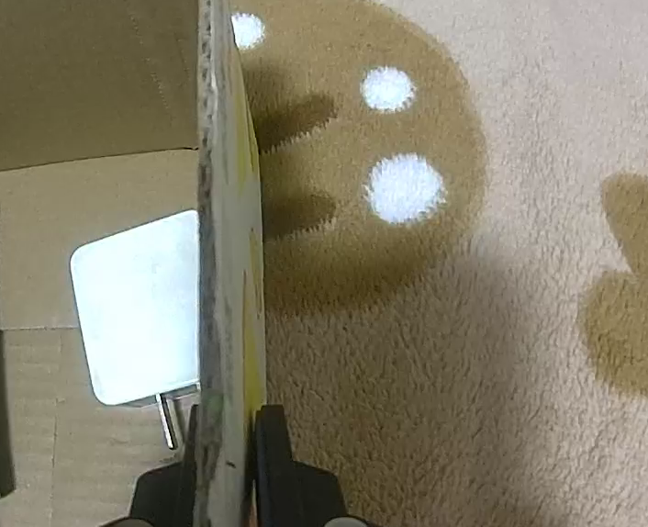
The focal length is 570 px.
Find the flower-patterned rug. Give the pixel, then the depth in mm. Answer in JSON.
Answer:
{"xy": [557, 311], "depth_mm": 176}

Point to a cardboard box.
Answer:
(213, 146)

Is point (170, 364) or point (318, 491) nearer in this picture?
point (318, 491)

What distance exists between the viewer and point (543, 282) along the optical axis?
0.180 meters

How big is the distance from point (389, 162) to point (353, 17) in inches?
3.15

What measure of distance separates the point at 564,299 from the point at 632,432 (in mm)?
50

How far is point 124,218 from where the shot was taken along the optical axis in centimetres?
19.2

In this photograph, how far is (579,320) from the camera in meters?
0.174

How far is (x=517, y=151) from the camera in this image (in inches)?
7.98

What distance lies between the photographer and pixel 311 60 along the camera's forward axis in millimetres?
223

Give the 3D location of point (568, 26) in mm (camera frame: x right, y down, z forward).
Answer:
(121, -112, 237)

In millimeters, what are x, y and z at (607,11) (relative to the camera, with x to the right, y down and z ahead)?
(150, -127, 245)

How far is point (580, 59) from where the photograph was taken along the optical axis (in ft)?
0.744

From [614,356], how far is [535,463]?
0.045 metres

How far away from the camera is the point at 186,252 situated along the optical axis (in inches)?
6.29

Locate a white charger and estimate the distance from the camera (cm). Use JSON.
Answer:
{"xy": [139, 311], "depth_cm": 15.5}

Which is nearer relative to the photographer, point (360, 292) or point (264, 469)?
point (264, 469)

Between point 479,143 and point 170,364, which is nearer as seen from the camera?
point 170,364

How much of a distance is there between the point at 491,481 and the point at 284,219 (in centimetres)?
10.7

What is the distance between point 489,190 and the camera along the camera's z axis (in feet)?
0.640
